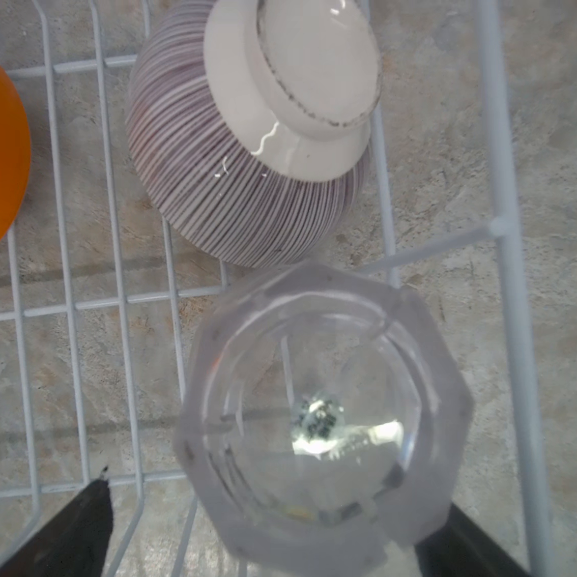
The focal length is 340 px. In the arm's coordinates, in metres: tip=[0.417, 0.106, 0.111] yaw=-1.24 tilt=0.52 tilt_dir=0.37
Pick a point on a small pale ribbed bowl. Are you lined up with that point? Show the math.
Small pale ribbed bowl: at (257, 217)
Spot straight below the gripper: (256, 500)
Error right in the picture: about 0.000 m
Error up in the picture: about 0.083 m
Picture right, in the arm's axes = (cos(yaw), sin(yaw)) = (cos(-1.24), sin(-1.24)) = (0.325, -0.946)
Picture up, in the arm's axes = (-sin(yaw), cos(yaw)) = (0.946, 0.325)
Move = error right * picture right + error up * picture up = 0.000 * (0.325, -0.946) + 0.083 * (0.946, 0.325) = (0.079, 0.027) m
New position = tip + move = (0.417, 0.106) + (0.079, 0.027) = (0.496, 0.133) m
Length of the move = sqrt(0.079^2 + 0.027^2) = 0.083 m
Lined up (within 0.02 m)? 0.083 >= 0.02, so no
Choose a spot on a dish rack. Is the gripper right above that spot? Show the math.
Dish rack: at (501, 230)
Spot straight below the gripper: (256, 500)
Error right in the picture: about 0.054 m
Error up in the picture: about 0.065 m
Picture right, in the arm's axes = (cos(yaw), sin(yaw)) = (cos(-1.24), sin(-1.24)) = (0.325, -0.946)
Picture up, in the arm's axes = (-sin(yaw), cos(yaw)) = (0.946, 0.325)
Move = error right * picture right + error up * picture up = 0.054 * (0.325, -0.946) + 0.065 * (0.946, 0.325) = (0.079, -0.030) m
New position = tip + move = (0.417, 0.106) + (0.079, -0.030) = (0.496, 0.076) m
Length of the move = sqrt(0.079^2 + (-0.030)^2) = 0.085 m
Lined up (within 0.02 m)? 0.085 >= 0.02, so no
